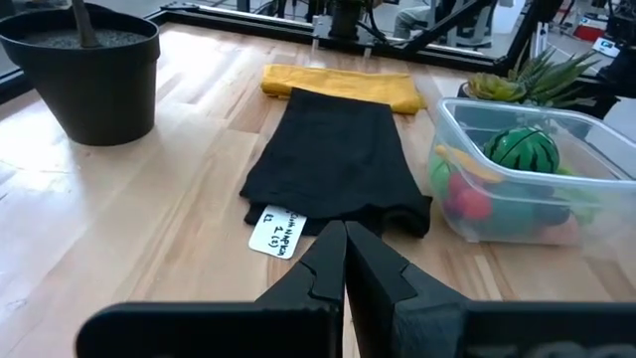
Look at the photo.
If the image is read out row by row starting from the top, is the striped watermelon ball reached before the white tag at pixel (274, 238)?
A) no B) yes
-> B
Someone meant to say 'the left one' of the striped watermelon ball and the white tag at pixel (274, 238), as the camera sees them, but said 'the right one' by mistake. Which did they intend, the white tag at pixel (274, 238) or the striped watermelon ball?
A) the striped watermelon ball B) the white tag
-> B
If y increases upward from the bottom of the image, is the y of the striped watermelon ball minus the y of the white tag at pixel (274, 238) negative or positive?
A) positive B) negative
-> A
